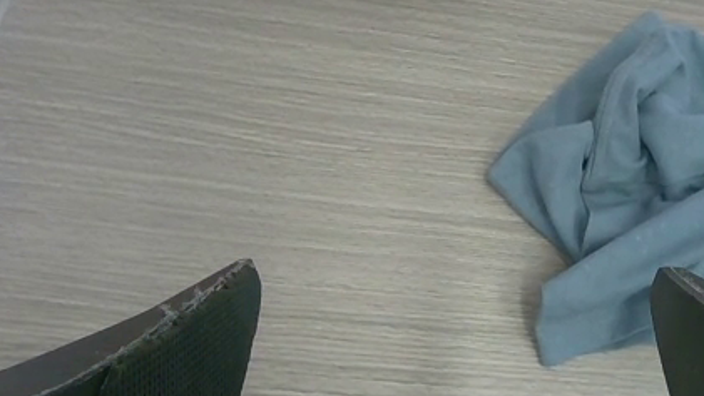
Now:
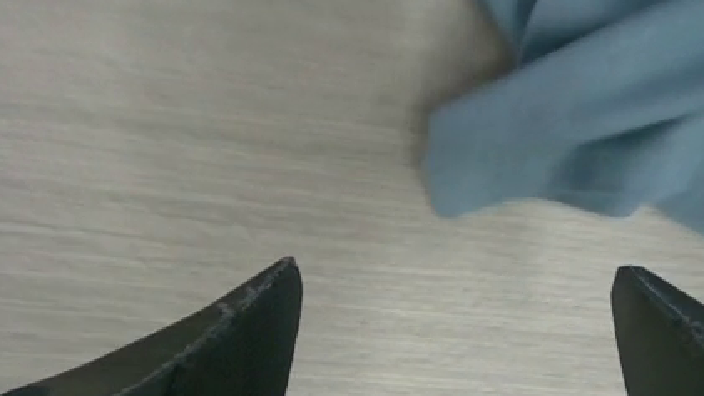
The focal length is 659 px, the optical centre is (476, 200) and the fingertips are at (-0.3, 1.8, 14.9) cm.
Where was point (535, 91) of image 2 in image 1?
[597, 266]
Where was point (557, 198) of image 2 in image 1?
[617, 344]
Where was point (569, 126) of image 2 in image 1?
[620, 283]
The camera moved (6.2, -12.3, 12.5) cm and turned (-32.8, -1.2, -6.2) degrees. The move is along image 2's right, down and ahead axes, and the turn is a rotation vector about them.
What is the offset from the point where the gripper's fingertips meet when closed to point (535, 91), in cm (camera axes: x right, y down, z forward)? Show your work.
Match in image 1: (597, 266)
Lens distortion: small
Corrected for the turn = (597, 266) rotated by (32.8, 1.2, 6.2) degrees = (640, -120)
Disparity in y = -120 - 91 = -211 px
Pixels from centre = -120 - 200 = -320 px
Depth = (focal length · move down - pixels from centre · move ahead) / disparity = (659 · (-12.3) - (-320) · 12.5) / (-211) = (-8105.7 - (-4000)) / (-211) = -4105.7 / (-211) = 19.5 cm
Right of the camera = (x - centre x) · depth / focal length = (535 - 476) · 19.5 / 659 = 1.7 cm
Down from the camera = (y - centre y) · depth / focal length = (91 - 200) · 19.5 / 659 = -3.2 cm
From the fingertips = (right, down, depth) - fingertips = (1.7, -3.2, 19.5) - (-0.3, 1.8, 14.9) = (2.0, -5.0, 4.6) cm
Between the fingers? no
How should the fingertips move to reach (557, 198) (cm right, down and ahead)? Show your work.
Match in image 1: (617, 344)
Lens distortion: small
Corrected for the turn = (617, 344) rotated by (32.8, 1.2, 6.2) degrees = (642, -29)
Disparity in y = -29 - 198 = -227 px
Pixels from centre = -29 - 200 = -229 px
Depth = (focal length · move down - pixels from centre · move ahead) / disparity = (659 · (-12.3) - (-229) · 12.5) / (-227) = (-8105.7 - (-2862.5)) / (-227) = -5243.2 / (-227) = 23.1 cm
Right of the camera = (x - centre x) · depth / focal length = (557 - 476) · 23.1 / 659 = 2.8 cm
Down from the camera = (y - centre y) · depth / focal length = (198 - 200) · 23.1 / 659 = -0.1 cm
From the fingertips = (right, down, depth) - fingertips = (2.8, -0.1, 23.1) - (-0.3, 1.8, 14.9) = (3.1, -1.9, 8.2) cm
Between the fingers? no
